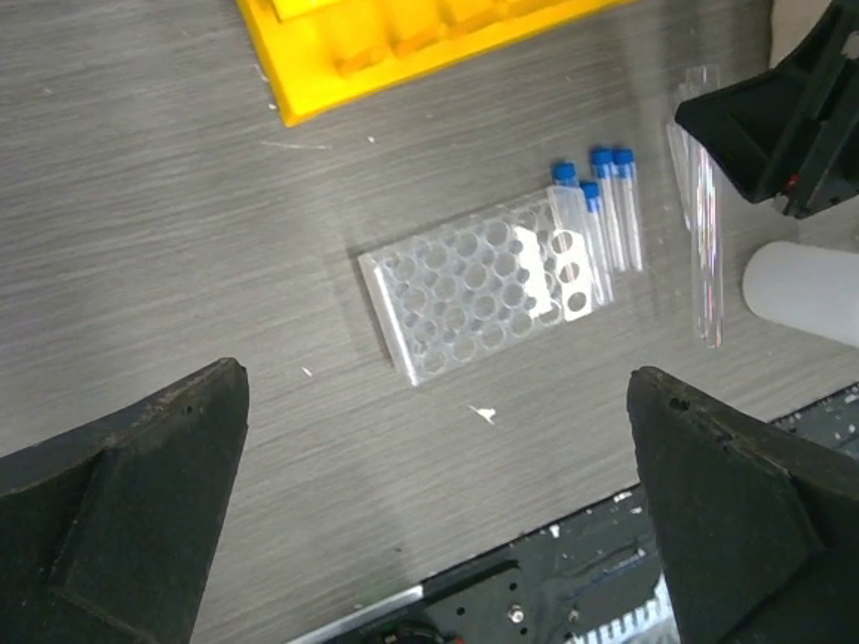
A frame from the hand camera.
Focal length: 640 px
Question: Would turning the camera right reduce the error in centring the bottle at pixel (855, 299)? Return JSON.
Answer: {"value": "yes"}

Question: From the camera's view, which side of the gripper, left or right, is opposite the side the bottle at pixel (855, 299) is on? Return JSON.
Answer: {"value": "left"}

